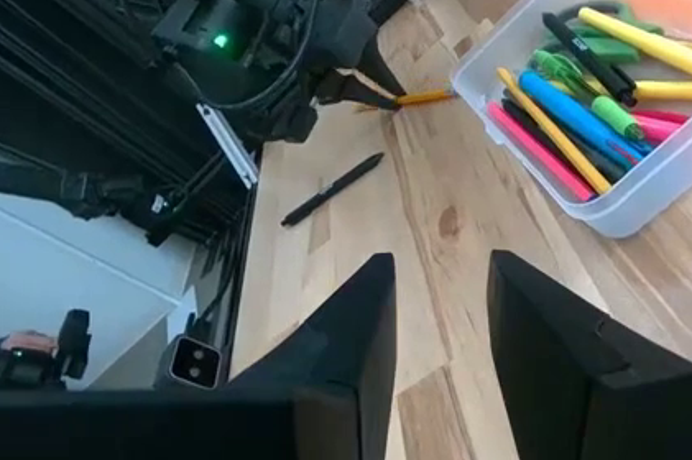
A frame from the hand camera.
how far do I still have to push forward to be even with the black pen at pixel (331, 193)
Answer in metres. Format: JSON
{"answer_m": 0.398}

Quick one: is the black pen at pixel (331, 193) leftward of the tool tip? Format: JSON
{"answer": true}

